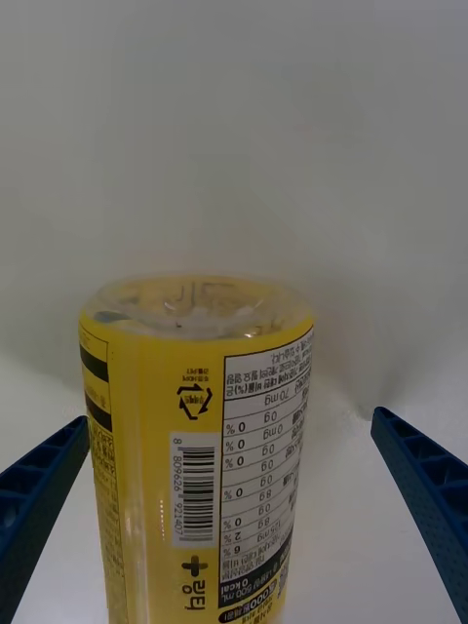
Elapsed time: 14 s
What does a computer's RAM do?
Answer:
It temporarily holds the data and programs the computer is currently using.
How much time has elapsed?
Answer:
14 seconds
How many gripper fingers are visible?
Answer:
Two
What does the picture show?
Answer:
An upside-down plastic bottle with a yellow label stands against a plain pale background between two dark blue gripper fingers.
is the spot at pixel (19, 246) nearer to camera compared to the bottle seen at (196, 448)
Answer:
No.
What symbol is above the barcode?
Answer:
A triangular recycling symbol
